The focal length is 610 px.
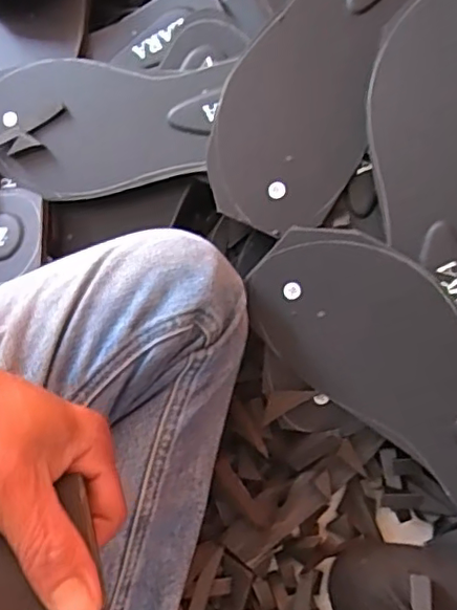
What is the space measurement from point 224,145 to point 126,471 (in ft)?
0.747

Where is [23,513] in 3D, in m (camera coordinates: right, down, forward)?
(-0.074, 0.075, 0.214)

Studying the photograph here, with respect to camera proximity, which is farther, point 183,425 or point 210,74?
point 210,74

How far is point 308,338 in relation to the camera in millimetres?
413

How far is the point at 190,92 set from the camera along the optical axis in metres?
0.434

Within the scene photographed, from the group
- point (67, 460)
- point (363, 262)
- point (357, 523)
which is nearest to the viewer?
point (67, 460)

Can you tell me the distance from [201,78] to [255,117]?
52 mm

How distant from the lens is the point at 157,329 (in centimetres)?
34.5

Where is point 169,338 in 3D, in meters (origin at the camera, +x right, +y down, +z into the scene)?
(-0.034, 0.019, 0.345)

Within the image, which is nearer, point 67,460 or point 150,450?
point 67,460

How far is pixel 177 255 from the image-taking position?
0.369 meters

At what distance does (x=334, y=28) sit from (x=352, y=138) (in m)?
0.075

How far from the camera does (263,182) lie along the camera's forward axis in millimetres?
415

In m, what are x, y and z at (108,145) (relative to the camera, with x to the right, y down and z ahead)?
(-0.090, -0.119, 0.450)

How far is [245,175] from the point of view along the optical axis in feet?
1.375

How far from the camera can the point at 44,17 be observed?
19.46 inches

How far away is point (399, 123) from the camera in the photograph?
40.6 centimetres

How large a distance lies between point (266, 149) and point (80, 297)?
165 mm

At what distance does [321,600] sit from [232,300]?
8.56 inches

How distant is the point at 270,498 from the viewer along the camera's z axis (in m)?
0.416

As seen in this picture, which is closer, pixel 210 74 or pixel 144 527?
pixel 144 527

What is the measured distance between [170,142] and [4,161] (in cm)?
13.4

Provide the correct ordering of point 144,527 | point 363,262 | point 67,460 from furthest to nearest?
1. point 363,262
2. point 144,527
3. point 67,460
